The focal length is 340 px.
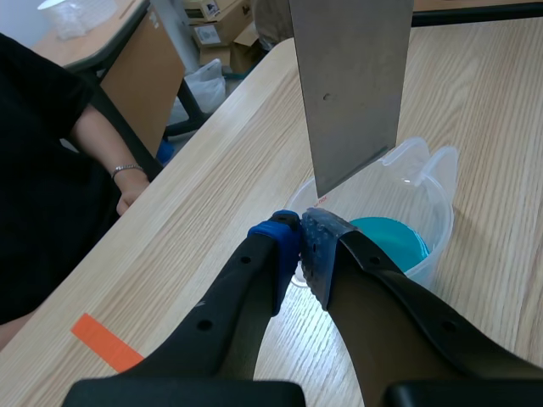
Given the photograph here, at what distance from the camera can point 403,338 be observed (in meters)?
0.073

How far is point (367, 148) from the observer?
139 millimetres

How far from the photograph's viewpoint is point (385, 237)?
0.245 m

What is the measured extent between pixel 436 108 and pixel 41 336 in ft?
1.526

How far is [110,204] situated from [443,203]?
0.557m

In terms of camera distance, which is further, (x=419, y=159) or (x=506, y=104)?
(x=506, y=104)

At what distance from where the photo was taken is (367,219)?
0.250m

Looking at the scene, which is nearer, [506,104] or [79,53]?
[506,104]

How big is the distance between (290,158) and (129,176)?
38.8 cm

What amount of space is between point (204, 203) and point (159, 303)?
0.386 ft

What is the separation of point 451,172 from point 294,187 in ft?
0.505

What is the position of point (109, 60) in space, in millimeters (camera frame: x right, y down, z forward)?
(-492, -449, 987)

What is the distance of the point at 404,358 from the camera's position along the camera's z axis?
0.073 m

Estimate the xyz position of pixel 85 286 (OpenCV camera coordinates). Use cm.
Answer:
(-19.8, 8.0, 34.8)

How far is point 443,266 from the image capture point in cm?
24.4

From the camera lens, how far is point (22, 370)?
30.4 centimetres

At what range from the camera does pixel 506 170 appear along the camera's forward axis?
0.279 meters

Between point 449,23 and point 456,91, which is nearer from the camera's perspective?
point 456,91

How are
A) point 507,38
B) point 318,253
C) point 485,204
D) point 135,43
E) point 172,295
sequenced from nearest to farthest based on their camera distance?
point 318,253 < point 485,204 < point 172,295 < point 507,38 < point 135,43

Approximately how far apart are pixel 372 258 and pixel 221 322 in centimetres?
4.7

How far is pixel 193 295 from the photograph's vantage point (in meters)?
0.298

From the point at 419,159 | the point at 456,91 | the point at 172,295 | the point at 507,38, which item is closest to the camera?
the point at 419,159

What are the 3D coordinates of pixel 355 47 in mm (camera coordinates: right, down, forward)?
(25, -51, 103)
